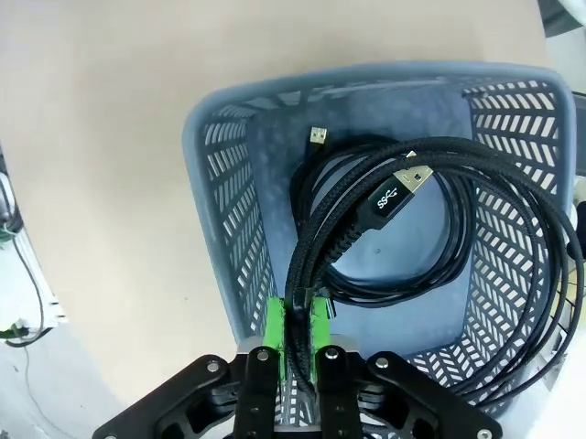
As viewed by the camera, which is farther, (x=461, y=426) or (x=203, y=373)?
(x=203, y=373)

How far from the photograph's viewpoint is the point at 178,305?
328 millimetres

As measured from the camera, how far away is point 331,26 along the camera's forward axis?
236 mm

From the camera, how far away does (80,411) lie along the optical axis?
158.6 cm

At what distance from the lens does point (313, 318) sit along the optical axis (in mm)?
127

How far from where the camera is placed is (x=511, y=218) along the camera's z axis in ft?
0.744

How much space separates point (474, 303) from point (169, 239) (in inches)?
12.37

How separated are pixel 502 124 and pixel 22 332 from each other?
2.698 ft

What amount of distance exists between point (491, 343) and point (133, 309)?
37.7 cm

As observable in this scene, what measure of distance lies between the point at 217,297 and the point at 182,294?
0.121 ft

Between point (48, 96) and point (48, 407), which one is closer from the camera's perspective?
point (48, 96)

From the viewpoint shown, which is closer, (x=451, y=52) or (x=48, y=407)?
(x=451, y=52)

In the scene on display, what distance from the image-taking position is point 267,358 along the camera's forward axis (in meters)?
0.100

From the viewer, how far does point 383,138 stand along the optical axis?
0.267 meters

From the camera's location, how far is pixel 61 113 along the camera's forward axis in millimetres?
256

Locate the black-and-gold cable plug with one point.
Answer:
[396, 190]

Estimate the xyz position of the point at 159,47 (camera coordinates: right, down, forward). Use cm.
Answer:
(-11.4, -15.4, 24.0)

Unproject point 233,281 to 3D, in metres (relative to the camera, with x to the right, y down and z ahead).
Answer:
(-0.033, 0.031, 0.181)
